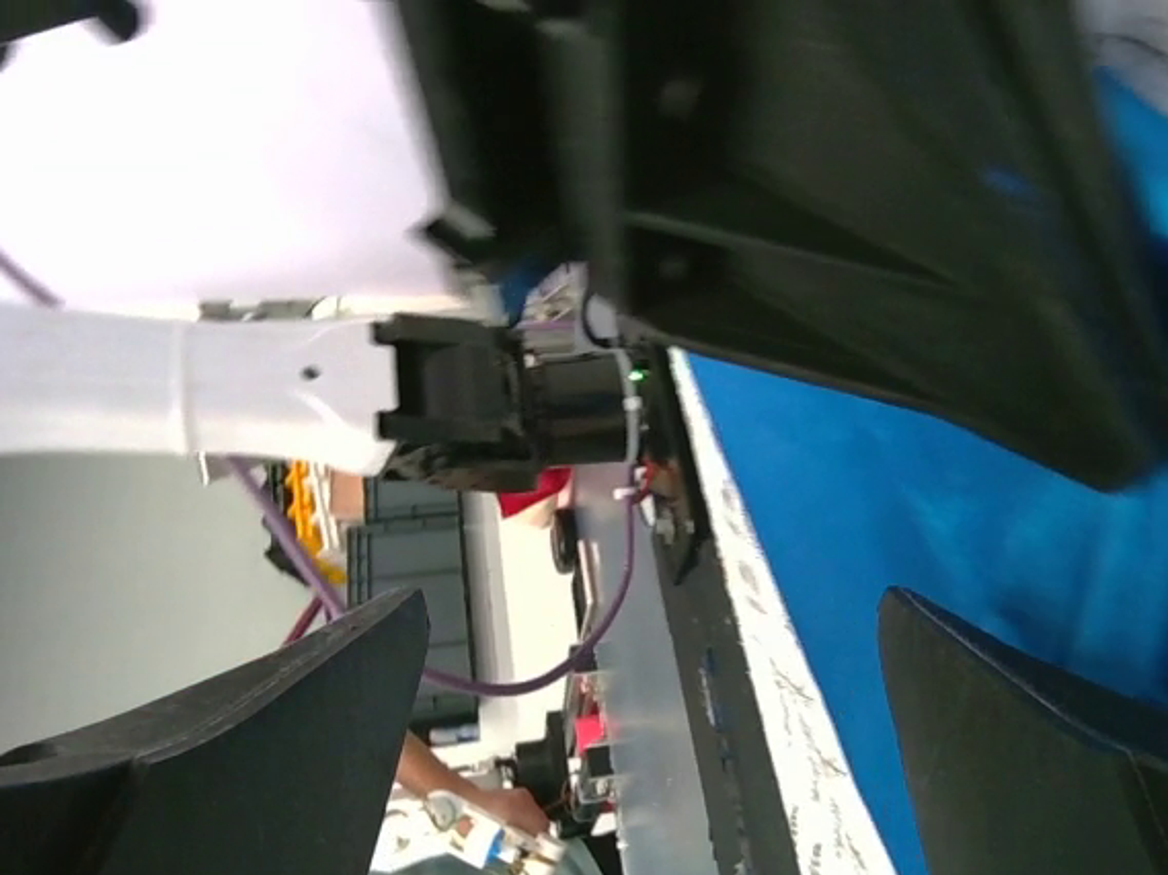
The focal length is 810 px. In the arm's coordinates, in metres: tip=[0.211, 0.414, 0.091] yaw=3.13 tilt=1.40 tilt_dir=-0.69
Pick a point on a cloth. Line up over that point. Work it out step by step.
Cloth: pixel (1164, 590)
Where the gripper would land: (966, 582)
Error right in the picture ≈ 0.050 m
Error up in the picture ≈ 0.015 m
Picture right, in the arm's axes = (cos(yaw), sin(yaw)) = (cos(3.13), sin(3.13)) = (-1.000, 0.012)
Picture up, in the arm's axes = (-sin(yaw), cos(yaw)) = (-0.012, -1.000)
Move = error right · picture right + error up · picture up = 0.050 · (-1.000, 0.012) + 0.015 · (-0.012, -1.000) = (-0.050, -0.014) m
Goal = tip + move = (0.211, 0.414) + (-0.050, -0.014) = (0.161, 0.400) m
Length of the move = √((-0.050)² + (-0.014)²) = 0.052 m
Lined up before moving (within 0.02 m)? 0.052 ≥ 0.02, so no
